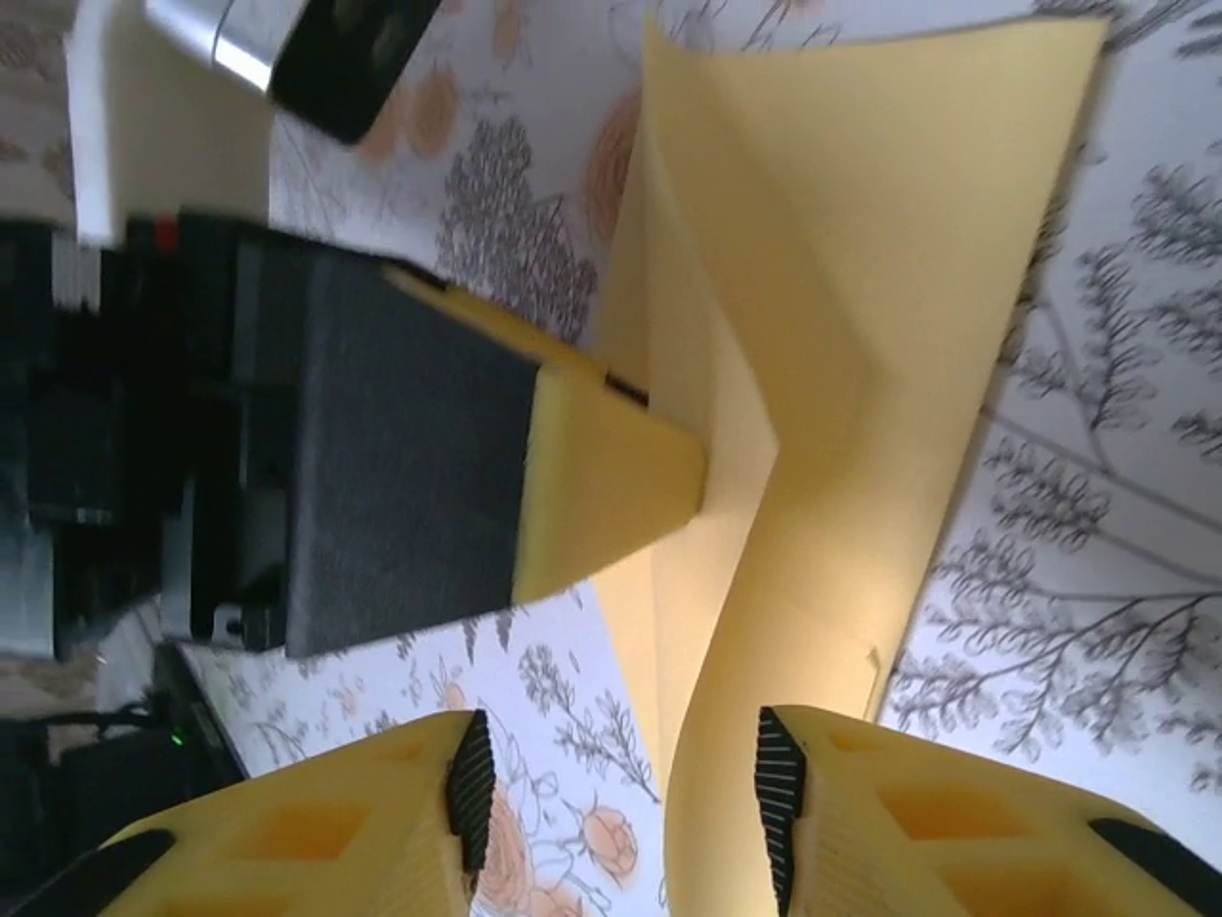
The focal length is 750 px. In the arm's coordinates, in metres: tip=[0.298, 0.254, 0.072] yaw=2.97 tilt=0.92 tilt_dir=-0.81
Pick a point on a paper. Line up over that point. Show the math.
Paper: pixel (833, 205)
Going straight down, the gripper lands at: (858, 665)
Offset right in the image: about -0.002 m
Offset up in the image: about 0.085 m
Image right, in the arm's axes = (cos(yaw), sin(yaw)) = (cos(2.97), sin(2.97)) = (-0.985, 0.171)
Image up, in the arm's axes = (-sin(yaw), cos(yaw)) = (-0.171, -0.985)
Move = offset right * image right + offset up * image up = -0.002 * (-0.985, 0.171) + 0.085 * (-0.171, -0.985) = (-0.013, -0.084) m
Goal = tip + move = (0.298, 0.254) + (-0.013, -0.084) = (0.285, 0.170) m
Distance to move = sqrt((-0.013)^2 + (-0.084)^2) = 0.085 m
Lined up before moving (within 0.02 m)? 0.085 >= 0.02, so no
